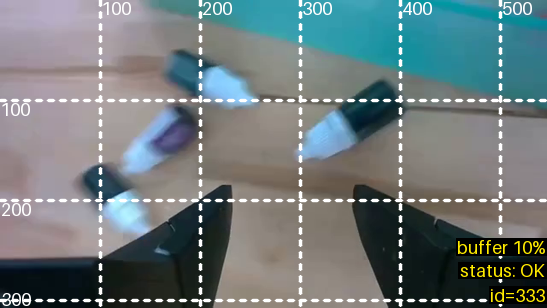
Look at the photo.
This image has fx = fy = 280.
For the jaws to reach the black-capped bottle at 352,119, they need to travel 2 centimetres right, 3 centimetres up and 2 centimetres forward.
